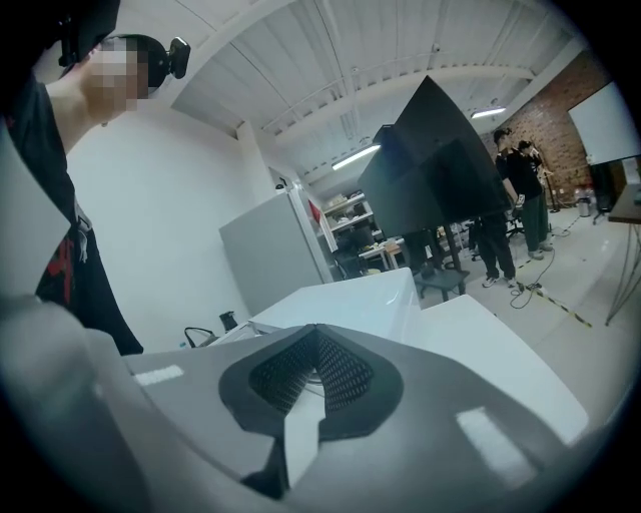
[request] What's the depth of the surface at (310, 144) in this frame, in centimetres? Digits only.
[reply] 256.9
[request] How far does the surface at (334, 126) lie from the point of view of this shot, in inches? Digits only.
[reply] 89.0
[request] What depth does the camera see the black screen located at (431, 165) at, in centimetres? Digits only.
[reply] 69.8
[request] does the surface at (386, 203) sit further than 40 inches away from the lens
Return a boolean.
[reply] True
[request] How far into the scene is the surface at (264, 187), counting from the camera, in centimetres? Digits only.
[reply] 147.6
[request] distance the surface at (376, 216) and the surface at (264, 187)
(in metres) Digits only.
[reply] 1.244
